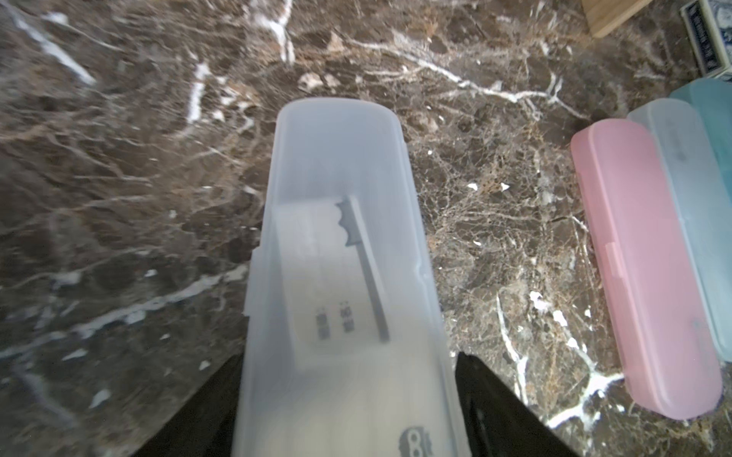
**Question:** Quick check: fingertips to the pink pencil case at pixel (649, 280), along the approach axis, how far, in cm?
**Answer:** 9 cm

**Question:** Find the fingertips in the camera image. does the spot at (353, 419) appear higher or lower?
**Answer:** lower

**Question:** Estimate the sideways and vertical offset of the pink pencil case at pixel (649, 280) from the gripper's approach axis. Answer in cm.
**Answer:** 22 cm to the right / 4 cm down

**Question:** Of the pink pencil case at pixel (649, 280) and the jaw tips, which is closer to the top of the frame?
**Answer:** the pink pencil case at pixel (649, 280)

